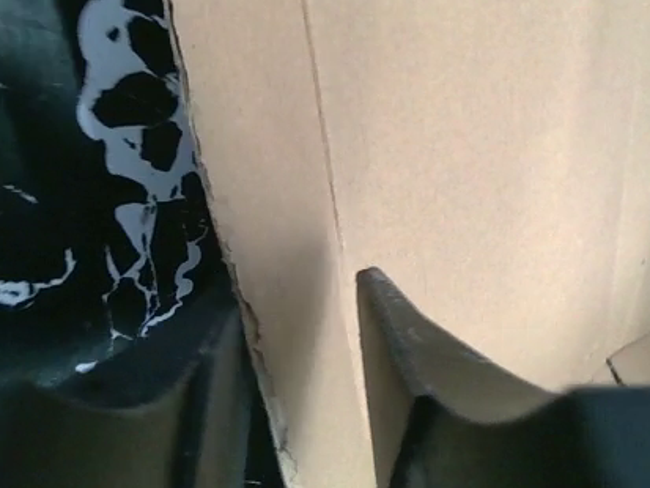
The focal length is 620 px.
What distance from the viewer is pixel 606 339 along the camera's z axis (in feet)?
1.120

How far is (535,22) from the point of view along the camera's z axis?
203 mm

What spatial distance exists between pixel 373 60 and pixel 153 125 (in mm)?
64

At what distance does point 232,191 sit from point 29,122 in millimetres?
46

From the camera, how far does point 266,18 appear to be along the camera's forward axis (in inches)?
5.22

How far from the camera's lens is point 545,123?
0.744ft

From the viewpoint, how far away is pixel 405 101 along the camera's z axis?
0.172 meters

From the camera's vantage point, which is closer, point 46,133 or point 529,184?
point 46,133

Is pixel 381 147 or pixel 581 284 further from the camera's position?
pixel 581 284

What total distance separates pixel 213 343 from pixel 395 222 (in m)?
0.097

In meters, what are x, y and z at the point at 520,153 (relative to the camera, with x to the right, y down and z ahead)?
(0.071, -0.033, 0.221)

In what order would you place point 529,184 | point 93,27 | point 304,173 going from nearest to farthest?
1. point 93,27
2. point 304,173
3. point 529,184

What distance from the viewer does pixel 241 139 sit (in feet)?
0.449

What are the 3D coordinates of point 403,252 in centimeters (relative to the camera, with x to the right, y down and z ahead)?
(2.4, 0.2, 19.2)

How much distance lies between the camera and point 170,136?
127mm

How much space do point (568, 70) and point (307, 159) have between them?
12.8 centimetres

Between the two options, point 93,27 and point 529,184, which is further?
point 529,184

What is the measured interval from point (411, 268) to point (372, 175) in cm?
3.9

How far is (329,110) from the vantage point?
15.3cm

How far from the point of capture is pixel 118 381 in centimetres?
7.9

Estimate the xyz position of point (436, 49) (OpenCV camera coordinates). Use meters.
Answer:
(0.032, -0.056, 0.174)

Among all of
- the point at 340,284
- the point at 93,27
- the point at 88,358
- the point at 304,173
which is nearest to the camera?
the point at 93,27
